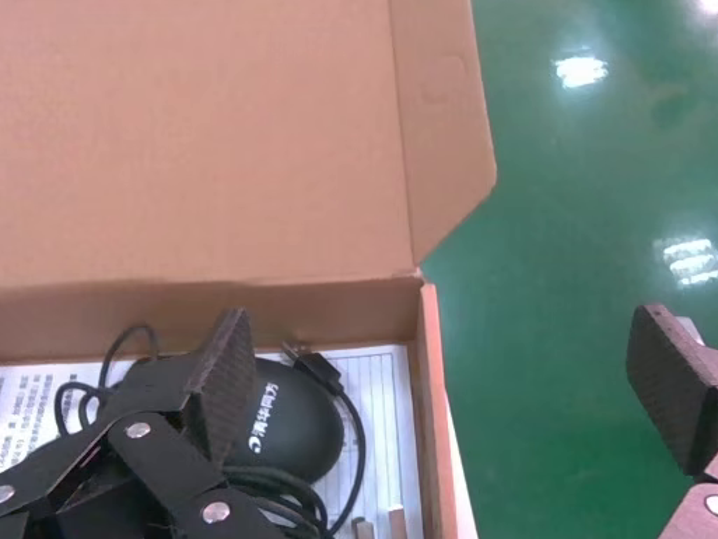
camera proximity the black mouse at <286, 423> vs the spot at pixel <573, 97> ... the black mouse at <286, 423>
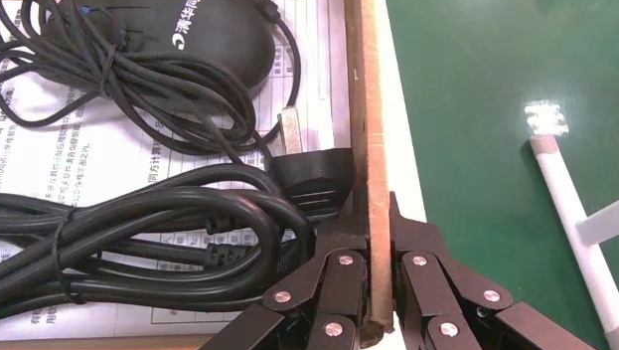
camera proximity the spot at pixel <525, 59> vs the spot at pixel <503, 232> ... the spot at pixel <503, 232>
